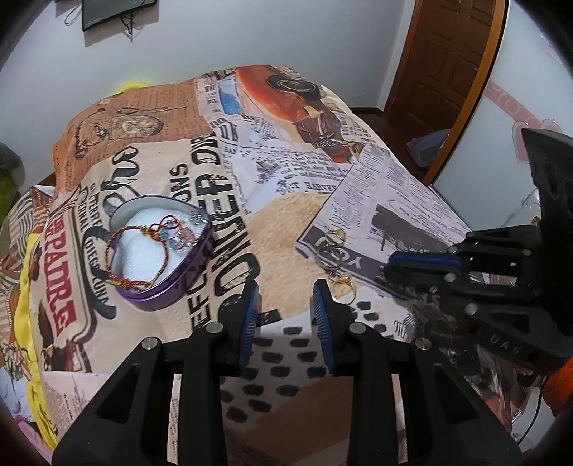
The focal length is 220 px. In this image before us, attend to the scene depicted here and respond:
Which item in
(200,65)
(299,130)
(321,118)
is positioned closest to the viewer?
(299,130)

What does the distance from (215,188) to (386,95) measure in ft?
7.24

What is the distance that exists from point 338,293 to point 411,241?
0.13 m

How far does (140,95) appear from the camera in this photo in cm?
42.5

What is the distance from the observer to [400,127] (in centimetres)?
171.7

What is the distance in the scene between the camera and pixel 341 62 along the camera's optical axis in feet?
4.29

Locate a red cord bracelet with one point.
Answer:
[140, 247]

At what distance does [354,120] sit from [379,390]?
0.57m

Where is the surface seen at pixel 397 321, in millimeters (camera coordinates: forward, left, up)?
(135, -80, -65)

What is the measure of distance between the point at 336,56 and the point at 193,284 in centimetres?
179.0

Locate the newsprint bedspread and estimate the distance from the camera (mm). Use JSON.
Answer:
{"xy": [287, 212], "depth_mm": 196}

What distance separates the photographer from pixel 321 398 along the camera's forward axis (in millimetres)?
98

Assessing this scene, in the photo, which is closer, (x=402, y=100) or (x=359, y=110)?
(x=402, y=100)

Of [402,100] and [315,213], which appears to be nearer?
[315,213]

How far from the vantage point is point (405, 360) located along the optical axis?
62 mm

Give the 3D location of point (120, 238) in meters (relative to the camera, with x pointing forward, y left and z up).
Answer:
(0.160, 0.153, -0.007)

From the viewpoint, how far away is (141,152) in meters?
0.26

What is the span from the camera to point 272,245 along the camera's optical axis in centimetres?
17.0

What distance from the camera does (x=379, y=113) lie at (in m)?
1.87
